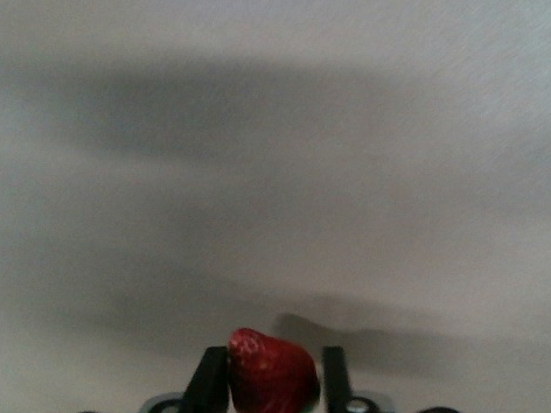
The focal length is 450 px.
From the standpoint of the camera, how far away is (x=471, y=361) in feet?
0.516

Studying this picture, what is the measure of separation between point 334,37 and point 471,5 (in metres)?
0.041

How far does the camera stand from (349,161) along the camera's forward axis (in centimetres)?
15.2

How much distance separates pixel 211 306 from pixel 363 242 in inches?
2.67

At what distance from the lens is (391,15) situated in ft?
0.445

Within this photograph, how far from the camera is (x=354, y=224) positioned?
15.7 cm

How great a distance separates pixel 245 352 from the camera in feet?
0.485

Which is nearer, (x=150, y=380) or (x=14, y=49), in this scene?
(x=14, y=49)

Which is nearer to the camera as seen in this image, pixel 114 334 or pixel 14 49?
pixel 14 49

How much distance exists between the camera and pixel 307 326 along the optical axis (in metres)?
0.172

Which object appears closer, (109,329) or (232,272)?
(232,272)

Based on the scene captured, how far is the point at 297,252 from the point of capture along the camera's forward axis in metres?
0.166

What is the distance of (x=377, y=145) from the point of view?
0.484 feet

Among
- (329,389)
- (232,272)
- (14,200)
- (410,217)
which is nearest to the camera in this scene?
(329,389)

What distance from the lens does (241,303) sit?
0.179 metres

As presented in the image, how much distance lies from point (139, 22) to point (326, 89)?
7.0 cm

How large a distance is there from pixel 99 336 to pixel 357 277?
4.75 inches

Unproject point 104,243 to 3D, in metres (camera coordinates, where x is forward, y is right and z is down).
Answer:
(0.191, -0.070, 0.015)

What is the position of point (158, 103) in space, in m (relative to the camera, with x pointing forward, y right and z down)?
(0.167, -0.042, -0.037)

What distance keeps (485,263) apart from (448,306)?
0.79 inches

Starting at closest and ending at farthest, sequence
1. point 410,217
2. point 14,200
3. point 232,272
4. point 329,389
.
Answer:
point 329,389
point 410,217
point 232,272
point 14,200

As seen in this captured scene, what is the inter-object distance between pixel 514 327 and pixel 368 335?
0.051 m

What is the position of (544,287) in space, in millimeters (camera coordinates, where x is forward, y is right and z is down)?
(143, 89, 27)
